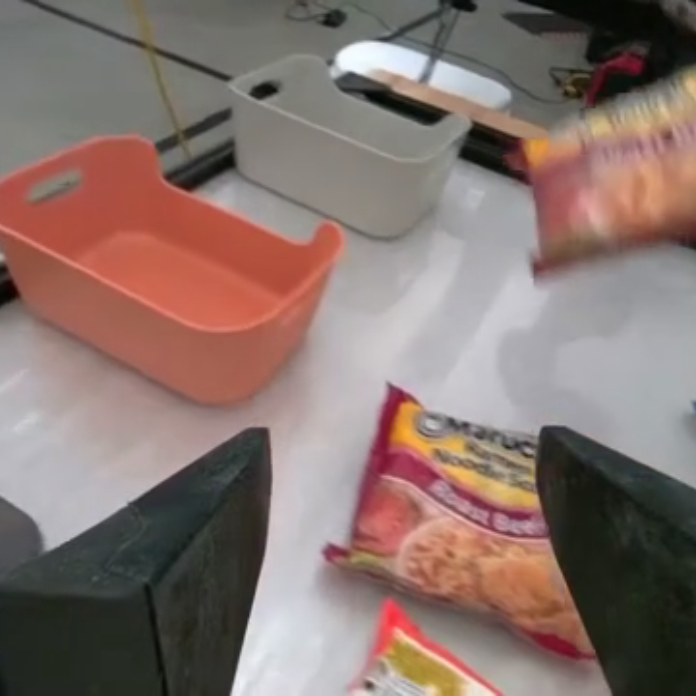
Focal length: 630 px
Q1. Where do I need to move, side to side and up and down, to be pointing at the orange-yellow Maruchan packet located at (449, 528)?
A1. Right by 3.7cm; down by 13.0cm

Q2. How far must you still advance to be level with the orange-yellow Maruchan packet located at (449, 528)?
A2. 16.4cm

